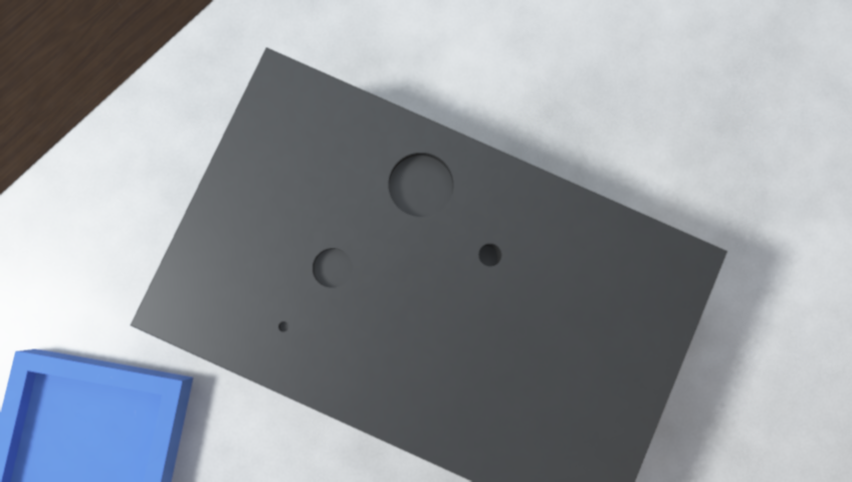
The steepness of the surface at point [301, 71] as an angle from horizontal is 0 deg.
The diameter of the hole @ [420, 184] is 1 in.
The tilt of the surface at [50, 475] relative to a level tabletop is 0 deg.
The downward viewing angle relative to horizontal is 85 deg.
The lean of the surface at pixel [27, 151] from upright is 0 deg.
